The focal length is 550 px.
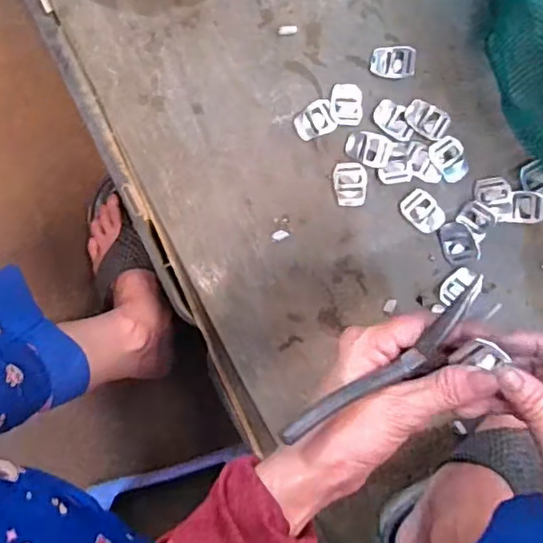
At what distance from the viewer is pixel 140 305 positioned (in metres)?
0.602

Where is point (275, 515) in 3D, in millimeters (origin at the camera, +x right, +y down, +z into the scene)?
(0, 122, 319)

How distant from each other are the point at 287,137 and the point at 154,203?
14.4 cm

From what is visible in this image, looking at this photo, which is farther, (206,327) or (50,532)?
(206,327)

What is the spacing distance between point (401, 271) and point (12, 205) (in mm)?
483

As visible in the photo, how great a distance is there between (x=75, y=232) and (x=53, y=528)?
356mm

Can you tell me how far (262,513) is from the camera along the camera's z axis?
0.317 metres

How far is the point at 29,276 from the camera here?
69.6 centimetres

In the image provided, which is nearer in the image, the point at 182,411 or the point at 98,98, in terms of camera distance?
the point at 98,98

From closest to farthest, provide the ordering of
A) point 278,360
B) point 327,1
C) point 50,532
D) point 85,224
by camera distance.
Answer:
1. point 50,532
2. point 327,1
3. point 278,360
4. point 85,224

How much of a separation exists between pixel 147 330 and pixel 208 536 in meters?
0.297

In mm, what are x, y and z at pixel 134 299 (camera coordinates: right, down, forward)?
(-151, 26, 605)

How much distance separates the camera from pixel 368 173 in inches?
19.52

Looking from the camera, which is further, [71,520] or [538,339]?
[71,520]

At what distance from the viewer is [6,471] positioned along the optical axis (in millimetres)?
420

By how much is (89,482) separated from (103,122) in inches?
18.63

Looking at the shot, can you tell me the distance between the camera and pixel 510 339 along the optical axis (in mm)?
313

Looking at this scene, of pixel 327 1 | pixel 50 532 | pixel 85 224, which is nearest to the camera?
pixel 50 532

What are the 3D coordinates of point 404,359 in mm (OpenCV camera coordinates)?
(74, 45, 332)

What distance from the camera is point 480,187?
493mm

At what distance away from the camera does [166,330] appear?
62.2 centimetres

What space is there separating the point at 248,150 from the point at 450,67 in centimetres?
19.7

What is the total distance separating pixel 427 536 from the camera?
1.621 ft
